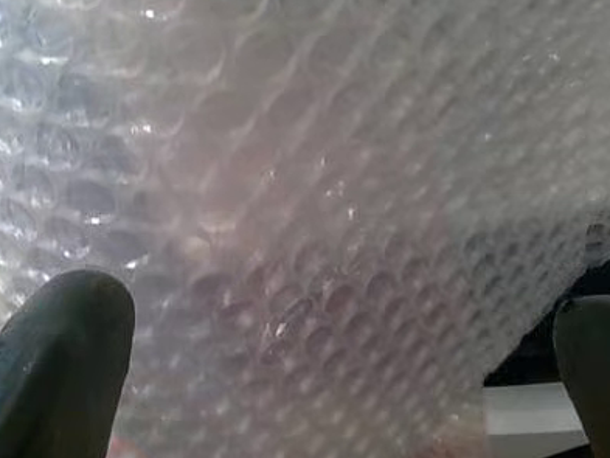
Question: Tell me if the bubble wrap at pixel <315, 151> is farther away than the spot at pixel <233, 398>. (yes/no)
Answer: no

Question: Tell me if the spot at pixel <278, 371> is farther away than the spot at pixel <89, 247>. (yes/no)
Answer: yes

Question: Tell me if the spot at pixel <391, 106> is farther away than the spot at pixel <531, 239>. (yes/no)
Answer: no

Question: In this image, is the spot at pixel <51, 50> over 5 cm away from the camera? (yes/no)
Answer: yes

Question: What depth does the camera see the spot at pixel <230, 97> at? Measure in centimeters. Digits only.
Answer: 10.2

